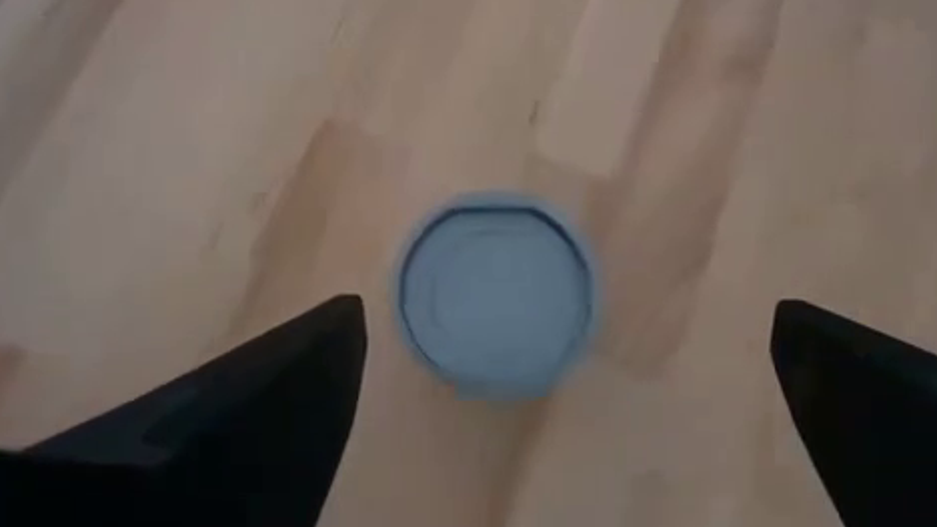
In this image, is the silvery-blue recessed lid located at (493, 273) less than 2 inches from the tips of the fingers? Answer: no
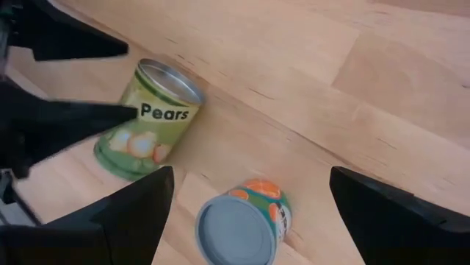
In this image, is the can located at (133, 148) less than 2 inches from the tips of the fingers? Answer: no
